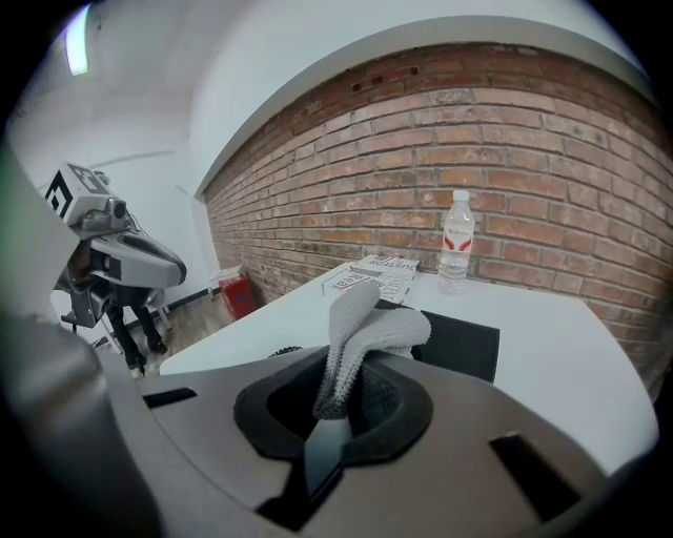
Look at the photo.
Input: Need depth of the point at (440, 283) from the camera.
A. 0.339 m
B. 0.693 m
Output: A.
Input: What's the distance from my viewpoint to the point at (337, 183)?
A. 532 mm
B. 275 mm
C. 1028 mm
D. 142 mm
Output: A.
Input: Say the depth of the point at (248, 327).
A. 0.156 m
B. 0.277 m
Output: B.
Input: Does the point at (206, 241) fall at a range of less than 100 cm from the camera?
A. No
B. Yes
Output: A.
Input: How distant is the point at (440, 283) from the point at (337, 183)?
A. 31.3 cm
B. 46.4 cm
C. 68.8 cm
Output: B.
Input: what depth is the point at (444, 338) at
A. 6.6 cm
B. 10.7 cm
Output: B.
